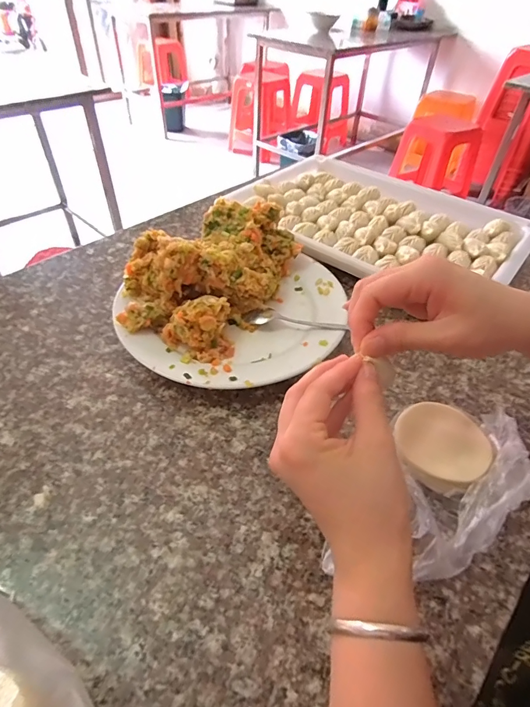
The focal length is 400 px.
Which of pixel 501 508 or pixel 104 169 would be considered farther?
pixel 104 169

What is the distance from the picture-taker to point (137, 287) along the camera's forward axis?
0.445 meters

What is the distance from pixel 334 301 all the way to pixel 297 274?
6.8cm

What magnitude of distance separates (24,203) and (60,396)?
238.1cm

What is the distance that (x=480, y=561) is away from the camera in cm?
28.7

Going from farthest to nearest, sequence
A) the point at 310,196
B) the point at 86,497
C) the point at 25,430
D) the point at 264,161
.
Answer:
the point at 264,161, the point at 310,196, the point at 25,430, the point at 86,497

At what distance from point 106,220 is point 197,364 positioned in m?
1.422

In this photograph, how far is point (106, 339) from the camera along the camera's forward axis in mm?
431

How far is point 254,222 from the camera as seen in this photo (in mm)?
462

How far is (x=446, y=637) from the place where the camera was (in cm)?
25.4

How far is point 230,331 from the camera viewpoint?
42.7cm

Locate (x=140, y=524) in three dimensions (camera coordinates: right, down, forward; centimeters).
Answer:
(-9.1, 12.5, 29.6)

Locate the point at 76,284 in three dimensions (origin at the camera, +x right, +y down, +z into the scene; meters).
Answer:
(-0.230, -0.084, 0.495)

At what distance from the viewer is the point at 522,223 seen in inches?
21.66

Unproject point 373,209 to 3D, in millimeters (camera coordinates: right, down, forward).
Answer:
(152, -201, 565)

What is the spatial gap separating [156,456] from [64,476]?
0.234 ft

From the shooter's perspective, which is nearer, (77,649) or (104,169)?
(77,649)

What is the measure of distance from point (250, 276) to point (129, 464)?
21.6 centimetres

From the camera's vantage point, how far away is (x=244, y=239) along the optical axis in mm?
442

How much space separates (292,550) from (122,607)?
0.117 meters

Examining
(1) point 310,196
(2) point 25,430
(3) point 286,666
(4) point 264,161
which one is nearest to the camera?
(3) point 286,666

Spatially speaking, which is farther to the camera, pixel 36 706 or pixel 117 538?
pixel 117 538

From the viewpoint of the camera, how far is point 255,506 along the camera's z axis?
0.309 meters
